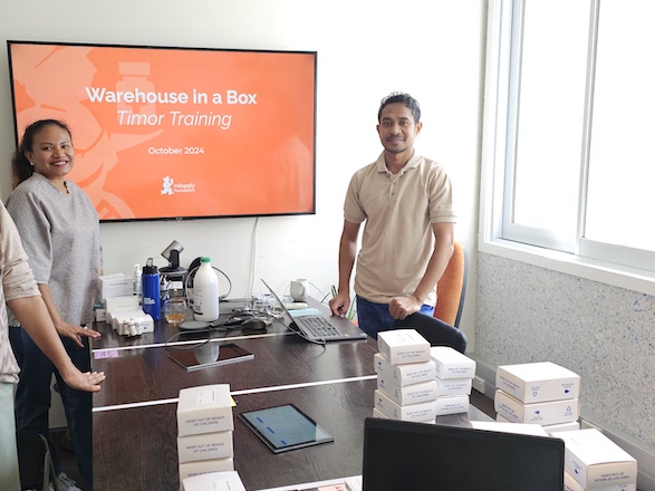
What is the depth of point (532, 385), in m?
1.326
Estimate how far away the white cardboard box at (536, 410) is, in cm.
132.8
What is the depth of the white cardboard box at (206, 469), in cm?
120.0
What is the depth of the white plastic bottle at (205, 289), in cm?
251.8
